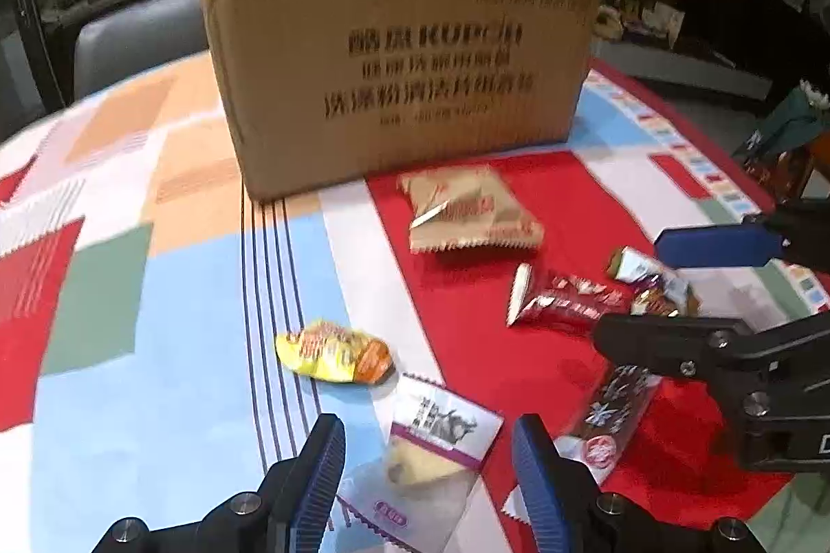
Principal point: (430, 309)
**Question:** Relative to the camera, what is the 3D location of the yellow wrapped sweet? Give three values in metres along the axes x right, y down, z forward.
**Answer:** (-0.036, 0.013, 0.159)

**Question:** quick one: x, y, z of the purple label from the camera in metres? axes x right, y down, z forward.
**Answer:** (-0.001, 0.053, 0.141)

